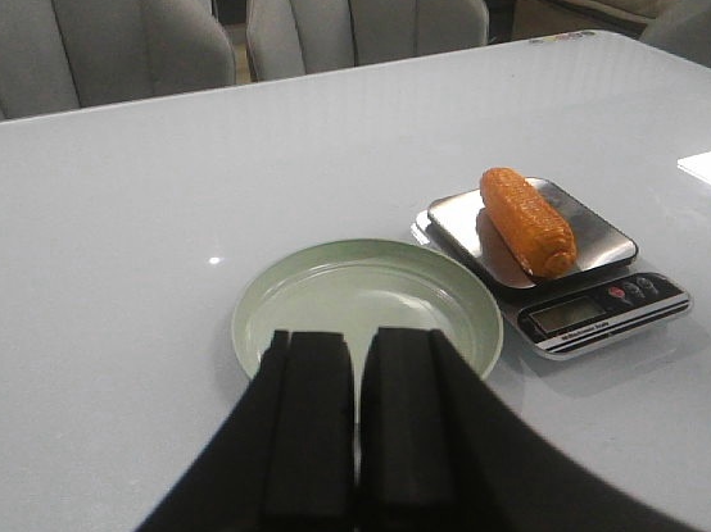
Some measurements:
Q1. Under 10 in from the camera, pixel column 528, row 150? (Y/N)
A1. N

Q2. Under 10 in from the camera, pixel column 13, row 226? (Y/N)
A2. N

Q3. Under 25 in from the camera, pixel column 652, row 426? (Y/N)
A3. Y

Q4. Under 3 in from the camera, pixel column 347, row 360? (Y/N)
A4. N

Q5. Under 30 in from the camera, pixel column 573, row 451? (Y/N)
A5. Y

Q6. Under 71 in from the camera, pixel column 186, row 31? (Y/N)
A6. Y

